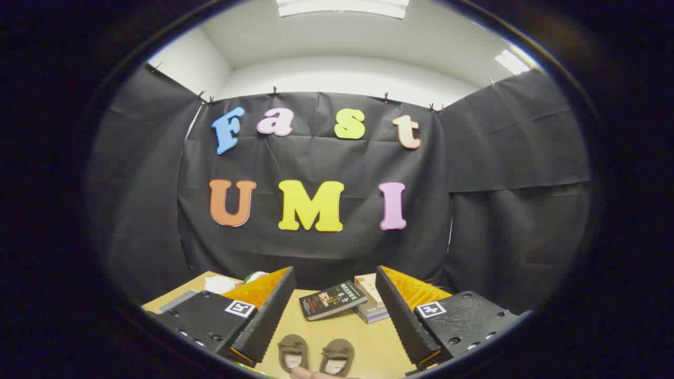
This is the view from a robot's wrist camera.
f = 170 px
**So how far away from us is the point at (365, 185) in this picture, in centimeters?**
95.8 centimeters

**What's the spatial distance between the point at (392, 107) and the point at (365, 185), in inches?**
28.7 inches

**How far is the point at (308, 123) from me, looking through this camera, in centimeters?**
99.5 centimeters

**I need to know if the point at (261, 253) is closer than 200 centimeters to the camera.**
Yes

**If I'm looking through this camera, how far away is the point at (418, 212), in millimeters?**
948 millimeters

